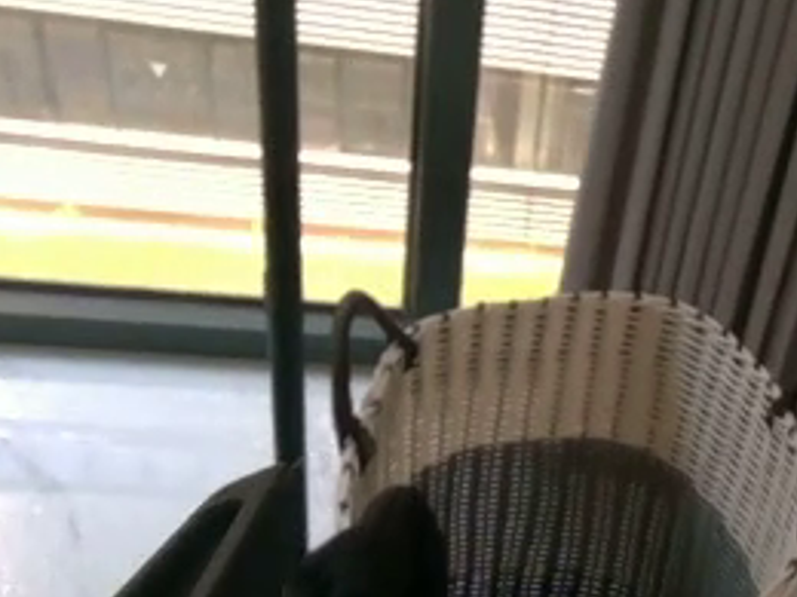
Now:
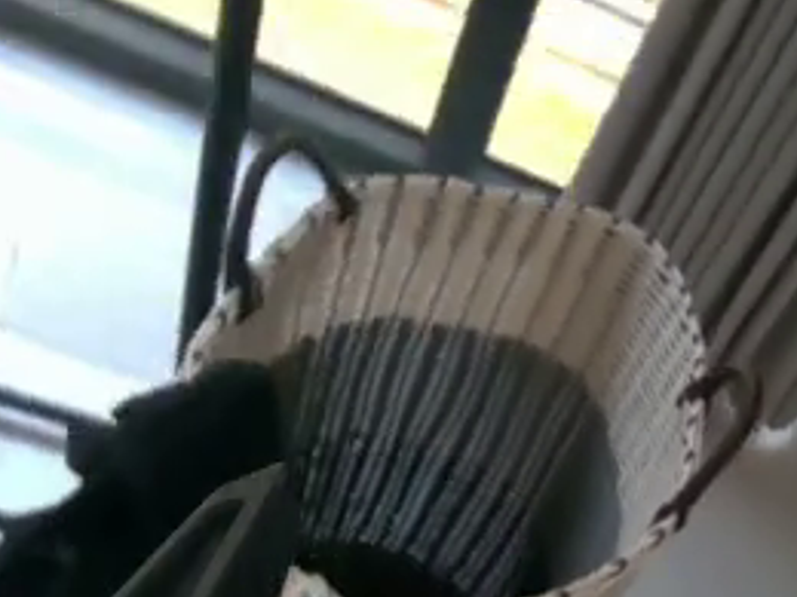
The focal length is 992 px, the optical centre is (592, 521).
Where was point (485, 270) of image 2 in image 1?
[535, 379]
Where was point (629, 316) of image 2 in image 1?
[678, 377]
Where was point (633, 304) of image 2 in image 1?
[677, 365]
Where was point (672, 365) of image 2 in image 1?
[742, 400]
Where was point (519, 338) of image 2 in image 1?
[580, 435]
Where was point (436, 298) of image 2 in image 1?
[499, 419]
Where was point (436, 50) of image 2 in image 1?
[393, 220]
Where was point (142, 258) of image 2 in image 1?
[192, 483]
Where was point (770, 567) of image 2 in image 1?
out of view
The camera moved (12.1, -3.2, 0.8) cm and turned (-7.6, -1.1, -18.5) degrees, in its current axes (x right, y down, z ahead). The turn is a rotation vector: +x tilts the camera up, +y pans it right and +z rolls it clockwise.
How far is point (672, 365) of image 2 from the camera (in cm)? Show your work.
Same point in image 1: (742, 400)
Lens distortion: small
With the camera's turn undone = (742, 400) rotated by (7.6, 1.1, 18.5) degrees = (818, 324)
Disparity in x = 818 - 672 = 146 px
Pixels from centre = 818 - 592 = 226 px
Depth = (focal length * move right - pixels from centre * move ahead) / disparity = (992 * 12.1 - 226 * 0.8) / 146 = (12003.2 - 180.8) / 146 = 11822.4 / 146 = 81.0 cm
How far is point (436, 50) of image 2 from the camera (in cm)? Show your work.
Same point in image 1: (393, 220)
Lens distortion: small
With the camera's turn undone = (393, 220) rotated by (7.6, 1.1, 18.5) degrees = (535, 24)
Disparity in x = 535 - 436 = 99 px
Pixels from centre = 535 - 592 = -57 px
Depth = (focal length * move right - pixels from centre * move ahead) / disparity = (992 * 12.1 - (-57) * 0.8) / 99 = (12003.2 - (-45.6)) / 99 = 12048.8 / 99 = 121.7 cm
